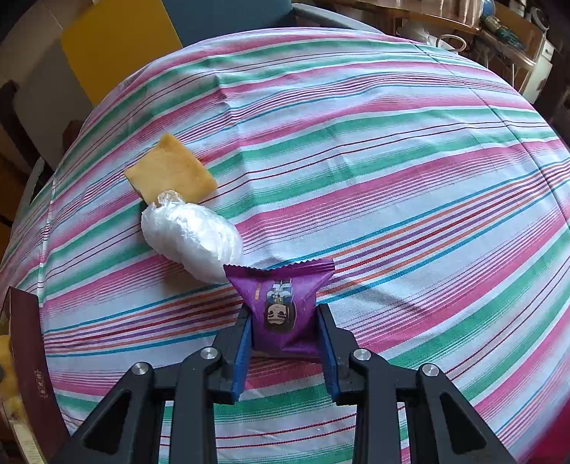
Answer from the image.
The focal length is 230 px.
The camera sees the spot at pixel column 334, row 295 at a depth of 13 cm.
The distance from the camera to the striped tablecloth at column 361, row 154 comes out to 17 cm.
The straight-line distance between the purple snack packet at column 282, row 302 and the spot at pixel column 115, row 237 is 18 cm.
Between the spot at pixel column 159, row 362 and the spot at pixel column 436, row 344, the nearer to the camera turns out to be the spot at pixel column 436, row 344.
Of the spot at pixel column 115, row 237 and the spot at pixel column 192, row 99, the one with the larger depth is the spot at pixel column 192, row 99.
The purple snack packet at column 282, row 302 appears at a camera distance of 11 cm.
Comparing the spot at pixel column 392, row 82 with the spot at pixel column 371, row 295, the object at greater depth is the spot at pixel column 392, row 82.
